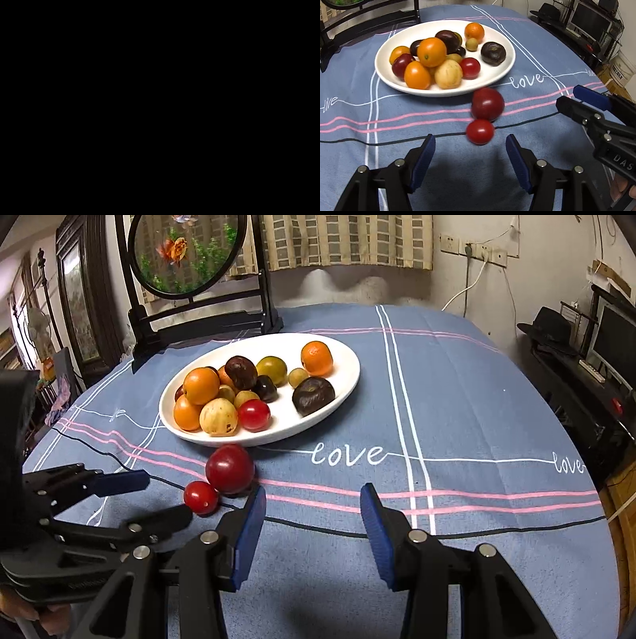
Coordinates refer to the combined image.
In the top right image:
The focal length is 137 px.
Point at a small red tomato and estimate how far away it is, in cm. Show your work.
Pixel: (480, 132)
Opposite edges: (468, 125), (492, 138)
Size in pixels = sqrt((492 - 468)**2 + (138 - 125)**2) = 27 px
Real size ~ 2.9 cm
Depth = focal length * real size / size in pixels = 137 * 2.9 / 27 = 14.7 cm
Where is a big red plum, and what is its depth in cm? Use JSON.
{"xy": [487, 104], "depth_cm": 15.0}
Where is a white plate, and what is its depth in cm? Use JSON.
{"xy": [385, 75], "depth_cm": 17.6}
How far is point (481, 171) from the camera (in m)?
0.133
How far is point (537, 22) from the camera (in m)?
1.034
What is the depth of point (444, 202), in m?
0.107
